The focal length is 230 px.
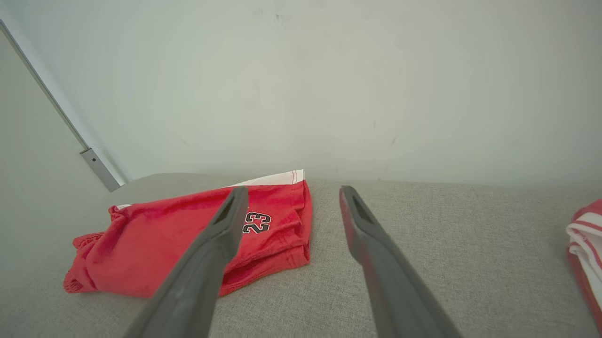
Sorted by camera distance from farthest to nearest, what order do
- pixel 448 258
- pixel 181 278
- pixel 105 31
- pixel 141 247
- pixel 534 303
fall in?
pixel 105 31
pixel 141 247
pixel 448 258
pixel 534 303
pixel 181 278

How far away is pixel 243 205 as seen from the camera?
98 millimetres

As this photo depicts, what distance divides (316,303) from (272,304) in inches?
1.48

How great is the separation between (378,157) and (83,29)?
779 millimetres

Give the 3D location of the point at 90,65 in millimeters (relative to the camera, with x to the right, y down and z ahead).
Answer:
(-590, -288, 626)

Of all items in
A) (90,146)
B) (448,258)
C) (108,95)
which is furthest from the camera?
(90,146)

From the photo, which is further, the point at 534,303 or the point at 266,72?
the point at 266,72

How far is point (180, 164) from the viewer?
2.366 feet

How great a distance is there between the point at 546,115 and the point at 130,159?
109.3cm

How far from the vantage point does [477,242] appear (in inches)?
8.03

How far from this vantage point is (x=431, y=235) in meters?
0.221

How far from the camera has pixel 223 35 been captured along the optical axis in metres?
0.430

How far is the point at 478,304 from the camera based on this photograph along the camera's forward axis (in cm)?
16.2

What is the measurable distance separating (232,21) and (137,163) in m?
0.674

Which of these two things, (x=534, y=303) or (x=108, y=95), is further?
(x=108, y=95)

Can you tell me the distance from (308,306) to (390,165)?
332 millimetres

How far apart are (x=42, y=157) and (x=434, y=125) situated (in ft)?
3.606

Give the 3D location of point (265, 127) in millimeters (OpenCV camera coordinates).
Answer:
(-77, -87, 512)

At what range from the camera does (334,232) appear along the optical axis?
25.0 centimetres

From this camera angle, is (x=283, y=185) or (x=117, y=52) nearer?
(x=283, y=185)

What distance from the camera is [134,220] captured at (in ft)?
0.967

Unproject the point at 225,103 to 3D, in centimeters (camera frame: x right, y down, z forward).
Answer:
(-16.7, -14.3, 51.7)

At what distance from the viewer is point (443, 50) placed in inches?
12.51
